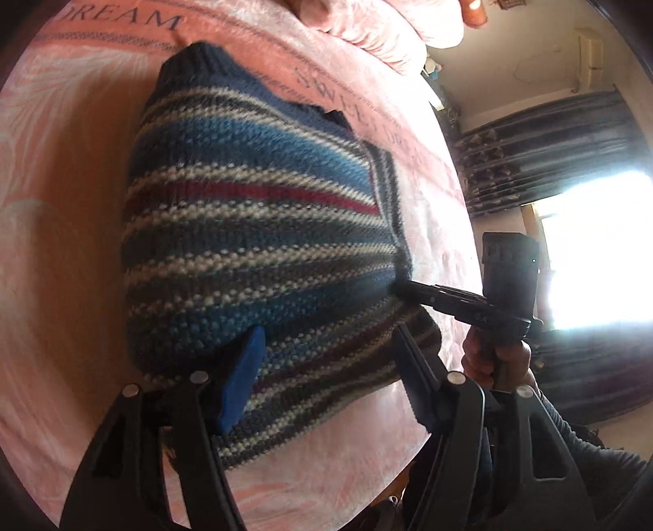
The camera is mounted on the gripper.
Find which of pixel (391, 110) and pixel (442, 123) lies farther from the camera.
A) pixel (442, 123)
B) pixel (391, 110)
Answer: A)
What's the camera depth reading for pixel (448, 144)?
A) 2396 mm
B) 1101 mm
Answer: A)
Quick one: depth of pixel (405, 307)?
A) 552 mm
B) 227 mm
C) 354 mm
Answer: B)
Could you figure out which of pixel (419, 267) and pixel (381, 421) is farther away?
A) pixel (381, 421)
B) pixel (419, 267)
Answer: B)
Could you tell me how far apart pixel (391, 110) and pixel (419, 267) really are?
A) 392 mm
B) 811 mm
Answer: A)
